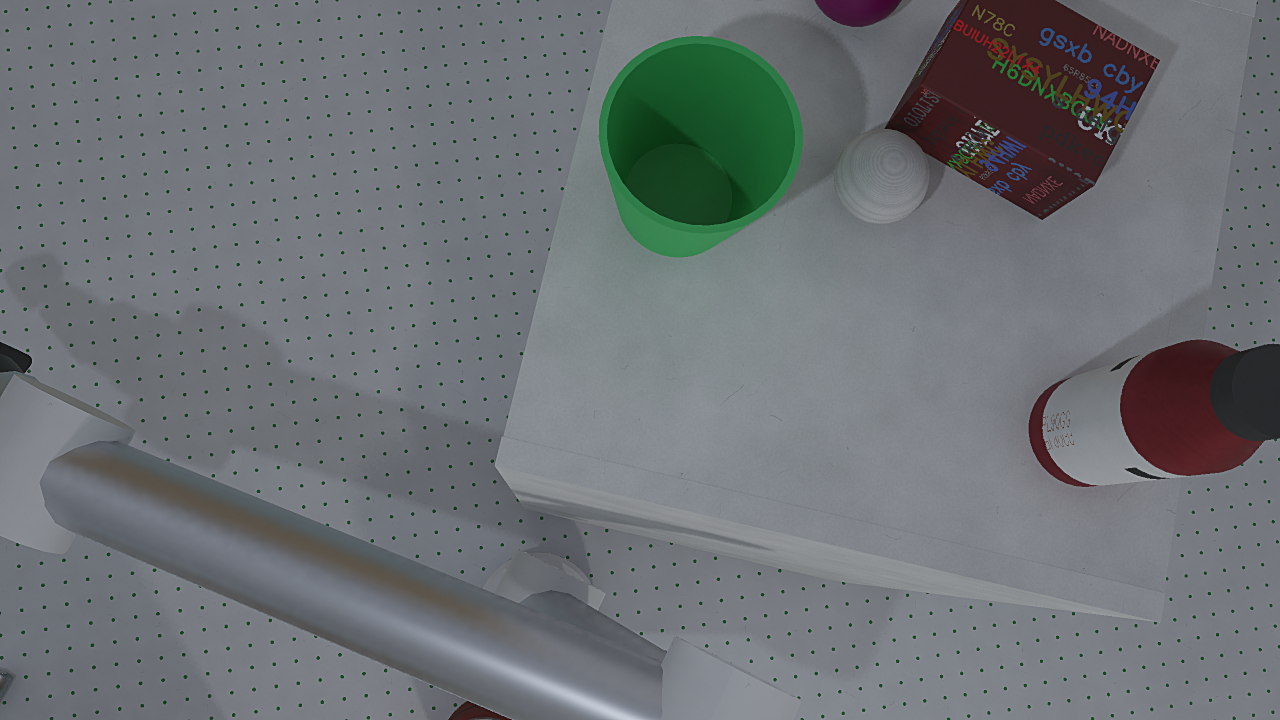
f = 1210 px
Judging by depth only, is the bottle at (x=1159, y=415) nearer to the viewer than the cup at (x=697, y=142)? Answer yes or no.
Yes.
Judging by depth only, is the point at (x=483, y=587) nearer to the viewer than the ball at (x=881, y=176)? Answer yes or no.
No.
Judging by depth only, is the box at (x=1024, y=99) nearer to the viewer than the point at (x=514, y=591)? Answer yes or no.
Yes.
Judging by depth only, is the point at (x=325, y=294) nearer to the viewer than the point at (x=751, y=128)? Answer yes or no.
No.
Judging by depth only, is the point at (x=1022, y=287) nearer to the viewer than the point at (x=3, y=675)? Answer yes or no.
Yes.
The box at (x=1024, y=99) is how far from the point at (x=751, y=128)? Measure in mm. Number only.
111
How far back from the lens is the point at (x=1019, y=52)? Measure in mm. Number only.
491
Give me the direct distance from the point at (x=1019, y=52) to the bottle at (x=1159, y=415). Measure in mm. Number only.
163
